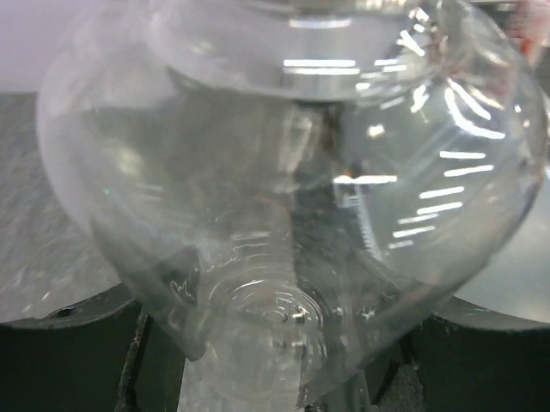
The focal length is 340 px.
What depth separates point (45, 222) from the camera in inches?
21.27

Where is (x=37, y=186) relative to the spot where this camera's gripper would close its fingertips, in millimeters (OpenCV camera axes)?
(-425, -55, 438)

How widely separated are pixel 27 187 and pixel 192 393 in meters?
0.47

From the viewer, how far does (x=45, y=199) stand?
0.57 metres

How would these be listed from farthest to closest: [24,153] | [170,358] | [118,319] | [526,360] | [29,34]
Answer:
[29,34]
[24,153]
[170,358]
[118,319]
[526,360]

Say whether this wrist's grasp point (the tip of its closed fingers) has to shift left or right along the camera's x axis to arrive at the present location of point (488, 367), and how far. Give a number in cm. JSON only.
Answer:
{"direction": "right", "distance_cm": 3.5}

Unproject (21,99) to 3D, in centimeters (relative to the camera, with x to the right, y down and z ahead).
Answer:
(-57.8, -24.2, 74.7)

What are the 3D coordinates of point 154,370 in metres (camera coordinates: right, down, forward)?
(-0.032, 0.042, 0.086)

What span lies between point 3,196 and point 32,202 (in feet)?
0.19

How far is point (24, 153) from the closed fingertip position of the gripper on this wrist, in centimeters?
70.4

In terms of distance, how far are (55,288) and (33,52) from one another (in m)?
0.57

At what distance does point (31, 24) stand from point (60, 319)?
0.87 metres

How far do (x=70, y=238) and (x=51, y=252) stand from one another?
33 millimetres

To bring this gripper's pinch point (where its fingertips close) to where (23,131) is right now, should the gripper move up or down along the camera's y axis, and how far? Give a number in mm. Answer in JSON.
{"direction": "up", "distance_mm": 174}

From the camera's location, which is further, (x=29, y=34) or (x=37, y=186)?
(x=29, y=34)

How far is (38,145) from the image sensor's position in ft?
2.15

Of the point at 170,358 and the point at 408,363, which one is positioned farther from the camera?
the point at 170,358

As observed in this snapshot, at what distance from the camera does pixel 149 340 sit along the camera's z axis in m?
0.08

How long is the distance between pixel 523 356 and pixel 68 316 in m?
0.09

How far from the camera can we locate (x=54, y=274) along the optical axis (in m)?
0.48

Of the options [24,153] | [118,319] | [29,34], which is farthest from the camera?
[29,34]

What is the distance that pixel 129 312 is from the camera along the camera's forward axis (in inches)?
3.03

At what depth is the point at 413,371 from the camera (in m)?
0.07

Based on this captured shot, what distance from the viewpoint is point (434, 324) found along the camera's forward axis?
6.7 cm

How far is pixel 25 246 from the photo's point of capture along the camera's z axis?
512 mm

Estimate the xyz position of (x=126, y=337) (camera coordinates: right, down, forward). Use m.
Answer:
(-0.033, 0.028, 0.071)
